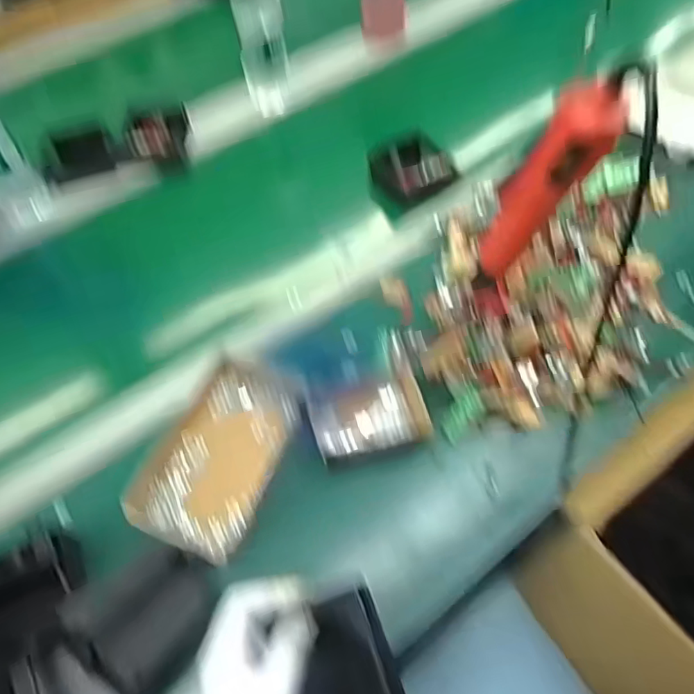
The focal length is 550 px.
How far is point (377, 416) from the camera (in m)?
0.542
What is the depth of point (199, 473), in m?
0.510
